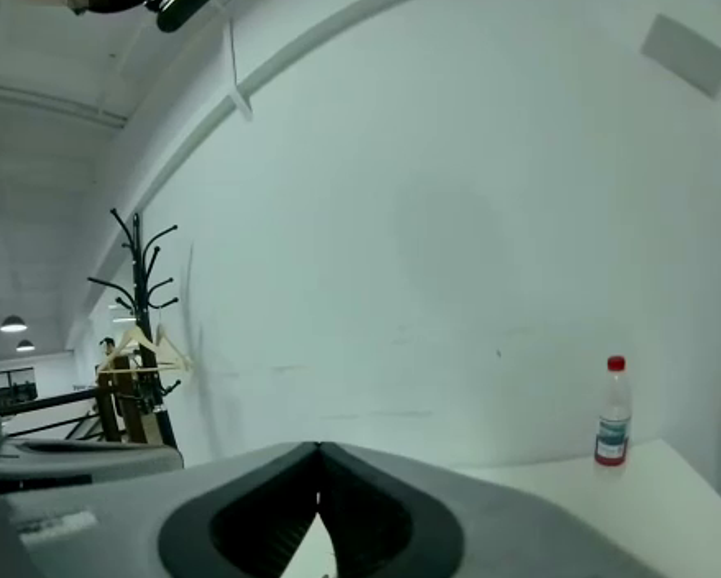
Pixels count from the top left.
range to the surface at (171, 322):
1077mm
distance the surface at (419, 396) to the surface at (171, 322):
1263mm
farthest of the surface at (541, 330) and the surface at (422, 440):
The surface at (422, 440)
the surface at (419, 396) observed depth:
561mm
